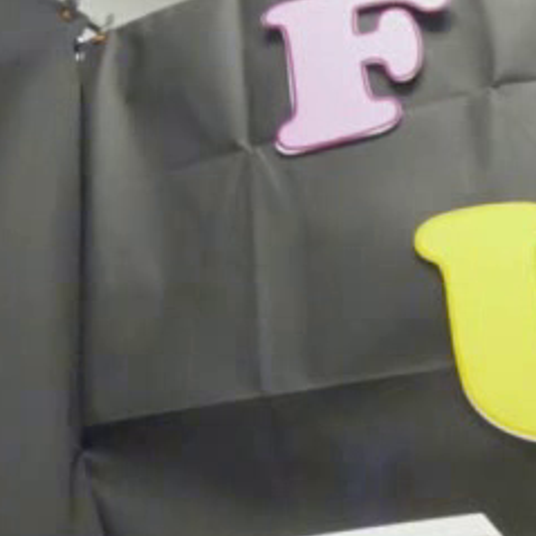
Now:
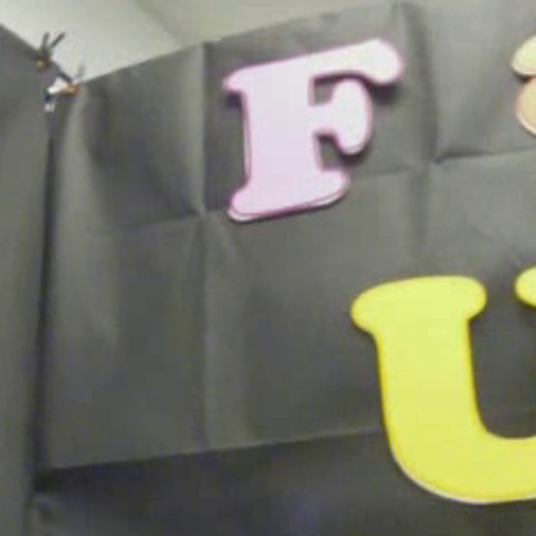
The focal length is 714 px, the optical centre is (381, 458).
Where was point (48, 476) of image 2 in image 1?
[94, 432]
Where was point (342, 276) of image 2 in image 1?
[401, 207]
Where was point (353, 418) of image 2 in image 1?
[420, 356]
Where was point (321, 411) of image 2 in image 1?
[386, 350]
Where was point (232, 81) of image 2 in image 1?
[270, 16]
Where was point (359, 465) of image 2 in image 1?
[430, 406]
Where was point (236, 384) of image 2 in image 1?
[292, 325]
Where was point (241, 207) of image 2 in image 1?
[288, 141]
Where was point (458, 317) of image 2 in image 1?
[529, 245]
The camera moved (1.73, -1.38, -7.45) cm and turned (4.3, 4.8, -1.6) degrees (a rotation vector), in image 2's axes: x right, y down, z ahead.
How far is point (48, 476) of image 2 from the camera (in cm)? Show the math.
Same point in image 1: (94, 432)
Lens distortion: too large to triangulate
Estimated depth ≈ 109.8 cm
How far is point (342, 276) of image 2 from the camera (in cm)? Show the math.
Same point in image 1: (401, 207)
Lens distortion: too large to triangulate
Estimated depth ≈ 103.9 cm
